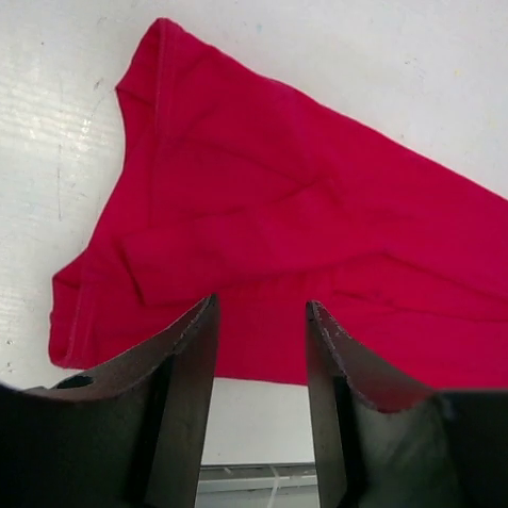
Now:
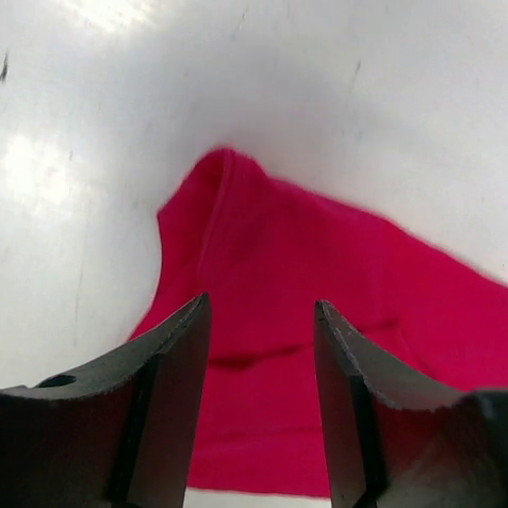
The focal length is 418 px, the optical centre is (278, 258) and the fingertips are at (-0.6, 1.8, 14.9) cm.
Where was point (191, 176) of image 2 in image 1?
[139, 49]
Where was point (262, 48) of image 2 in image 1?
out of view
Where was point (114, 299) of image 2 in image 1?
[90, 169]
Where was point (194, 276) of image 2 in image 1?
[153, 144]
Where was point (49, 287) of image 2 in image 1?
[33, 159]
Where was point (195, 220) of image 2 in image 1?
[146, 89]
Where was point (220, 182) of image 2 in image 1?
[159, 47]
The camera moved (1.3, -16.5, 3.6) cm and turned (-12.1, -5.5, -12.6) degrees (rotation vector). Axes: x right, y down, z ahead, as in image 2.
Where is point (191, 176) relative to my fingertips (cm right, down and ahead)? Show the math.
Same point in image 1: (139, 49)
Lens distortion: small
With the camera's turn undone = (139, 49) rotated by (12.1, 5.5, 12.6) degrees = (230, -95)
Disparity in y = -95 - 176 = -271 px
Pixels from centre = -95 - 258 = -353 px
Depth = (focal length * move down - pixels from centre * move ahead) / disparity = (418 * (-16.5) - (-353) * 3.6) / (-271) = (-6897 - (-1270.8)) / (-271) = -5626.2 / (-271) = 20.8 cm
Right of the camera = (x - centre x) * depth / focal length = (191 - 278) * 20.8 / 418 = -4.3 cm
Down from the camera = (y - centre y) * depth / focal length = (176 - 258) * 20.8 / 418 = -4.1 cm
From the fingertips = (right, down, depth) - fingertips = (-4.3, -4.1, 20.8) - (-0.6, 1.8, 14.9) = (-3.7, -5.9, 5.9) cm
Between the fingers? no
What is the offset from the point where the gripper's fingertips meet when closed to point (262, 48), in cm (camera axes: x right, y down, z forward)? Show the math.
Same point in image 1: out of view, so can't triangulate
Estimated depth ≈ 20.2 cm
Right of the camera = (x - centre x) * depth / focal length = (262 - 278) * 20.2 / 418 = -0.8 cm
Down from the camera = (y - centre y) * depth / focal length = (48 - 258) * 20.2 / 418 = -10.1 cm
From the fingertips = (right, down, depth) - fingertips = (-0.8, -10.1, 20.2) - (-0.6, 1.8, 14.9) = (-0.2, -11.9, 5.3) cm
Between the fingers? no
